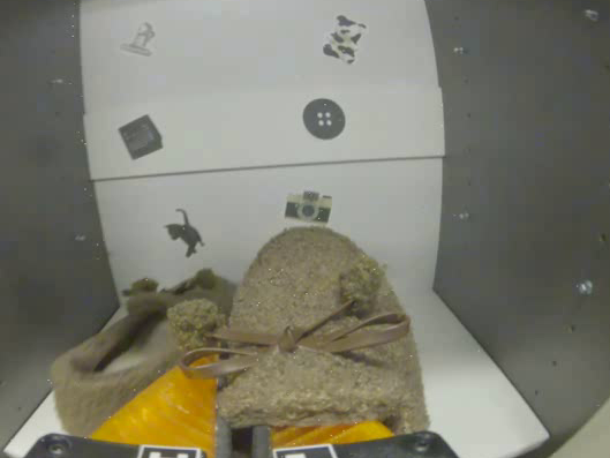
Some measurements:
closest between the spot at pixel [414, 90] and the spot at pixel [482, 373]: spot at pixel [482, 373]
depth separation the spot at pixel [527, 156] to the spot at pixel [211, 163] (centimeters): 11.3
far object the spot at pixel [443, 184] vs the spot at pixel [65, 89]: spot at pixel [443, 184]
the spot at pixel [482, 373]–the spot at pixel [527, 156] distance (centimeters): 19.1
